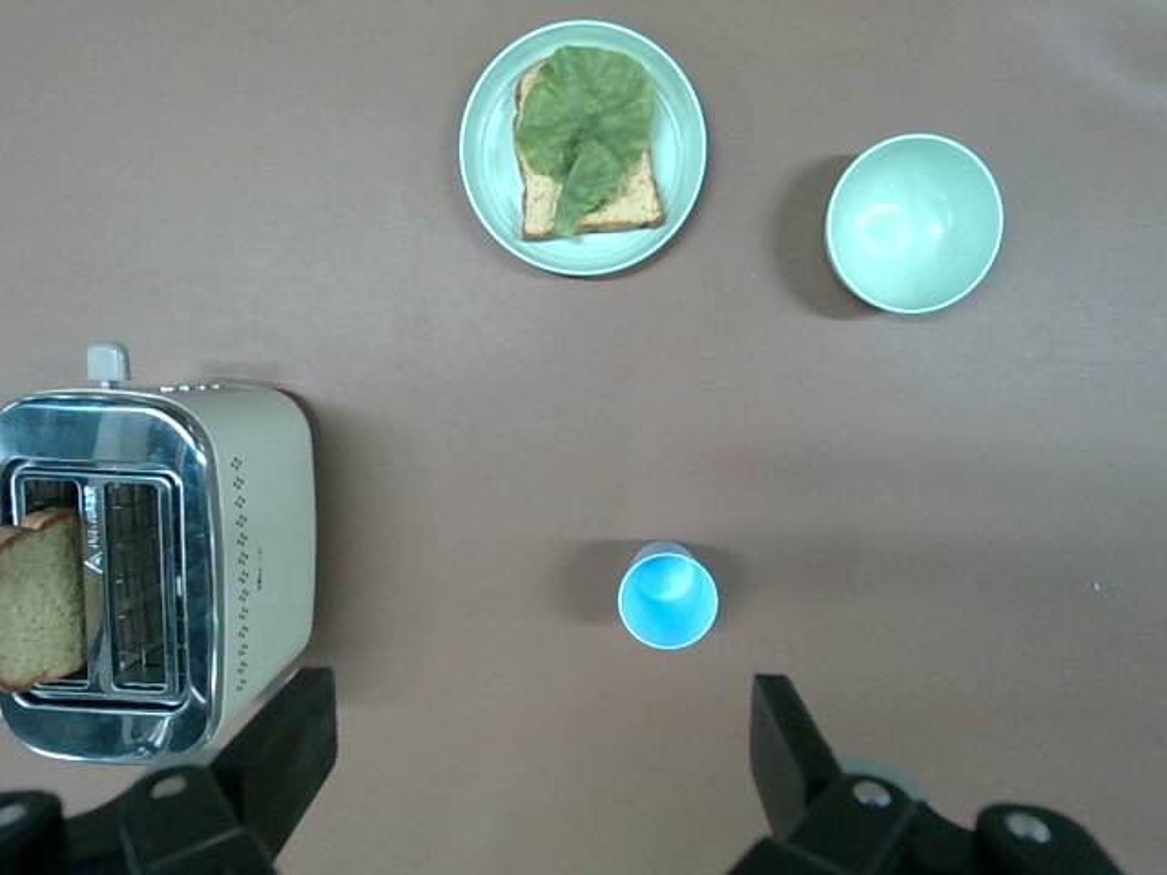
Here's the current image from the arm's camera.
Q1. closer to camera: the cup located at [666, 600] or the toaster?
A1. Looks like the toaster.

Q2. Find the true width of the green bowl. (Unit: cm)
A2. 13.2 centimeters

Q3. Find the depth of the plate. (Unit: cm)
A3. Roughly 58.4 centimeters from the viewpoint.

